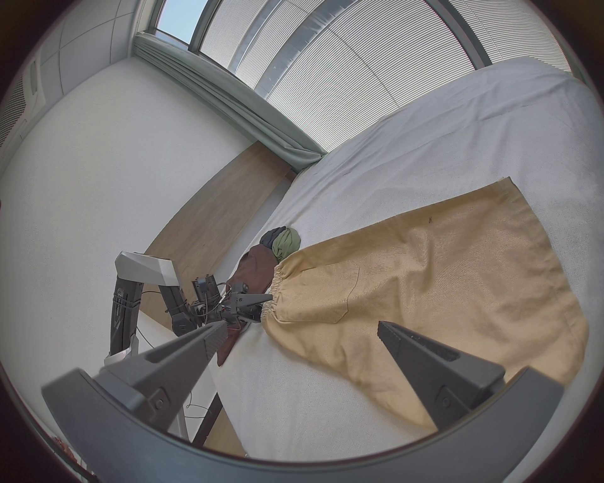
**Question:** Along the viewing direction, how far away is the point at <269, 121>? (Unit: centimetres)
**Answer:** 105.4

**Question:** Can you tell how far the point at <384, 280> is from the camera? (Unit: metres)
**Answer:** 0.194

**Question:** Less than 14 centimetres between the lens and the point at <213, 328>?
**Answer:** yep

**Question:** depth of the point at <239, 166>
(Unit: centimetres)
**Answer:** 111.3

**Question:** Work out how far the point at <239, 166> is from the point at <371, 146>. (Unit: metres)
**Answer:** 0.933

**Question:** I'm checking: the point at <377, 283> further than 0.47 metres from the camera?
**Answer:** nope

